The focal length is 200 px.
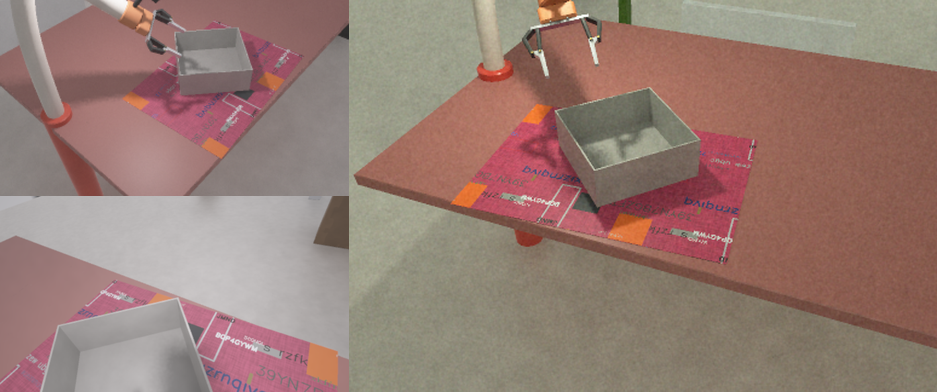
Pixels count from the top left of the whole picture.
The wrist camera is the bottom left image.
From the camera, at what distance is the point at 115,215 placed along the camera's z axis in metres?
2.654

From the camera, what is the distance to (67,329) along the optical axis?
0.336 metres

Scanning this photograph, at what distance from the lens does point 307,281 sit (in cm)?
134.7

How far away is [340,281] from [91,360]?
1584 millimetres

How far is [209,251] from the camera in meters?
1.744

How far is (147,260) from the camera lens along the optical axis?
174.4 cm

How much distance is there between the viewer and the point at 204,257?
1.683 m

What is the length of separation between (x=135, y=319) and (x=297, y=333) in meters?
1.026

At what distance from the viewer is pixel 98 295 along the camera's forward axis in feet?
1.680

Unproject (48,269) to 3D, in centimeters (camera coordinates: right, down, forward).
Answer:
(-41.7, -8.1, 63.9)

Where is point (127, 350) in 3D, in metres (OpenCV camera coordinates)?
(-0.091, 0.111, 0.375)

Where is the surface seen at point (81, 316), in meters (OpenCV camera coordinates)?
(-0.223, 0.055, 0.459)

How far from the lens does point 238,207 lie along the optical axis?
240.4 cm

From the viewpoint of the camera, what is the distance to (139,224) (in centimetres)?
236.9
